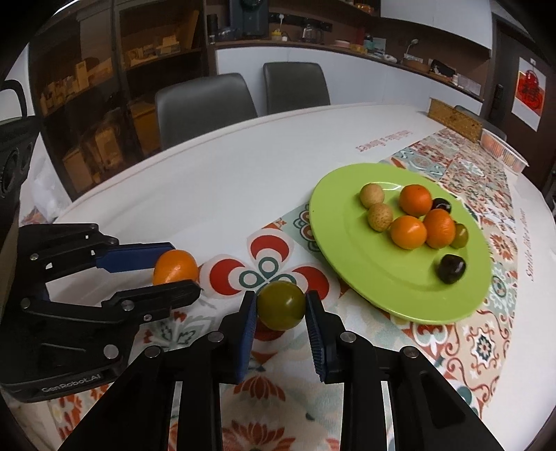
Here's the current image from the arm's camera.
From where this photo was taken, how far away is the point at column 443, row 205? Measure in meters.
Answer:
The point at column 443, row 205 has a depth from the camera of 0.200 m.
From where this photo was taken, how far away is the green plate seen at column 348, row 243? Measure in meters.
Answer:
The green plate seen at column 348, row 243 has a depth from the camera of 0.181 m.
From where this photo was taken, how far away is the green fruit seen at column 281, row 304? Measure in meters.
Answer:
The green fruit seen at column 281, row 304 has a depth from the camera of 0.110 m.
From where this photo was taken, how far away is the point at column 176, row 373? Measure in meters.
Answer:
The point at column 176, row 373 has a depth from the camera of 0.061 m.
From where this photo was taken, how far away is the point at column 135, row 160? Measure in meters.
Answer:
The point at column 135, row 160 has a depth from the camera of 0.841 m.
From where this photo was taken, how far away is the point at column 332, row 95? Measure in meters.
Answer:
The point at column 332, row 95 has a depth from the camera of 1.129 m.
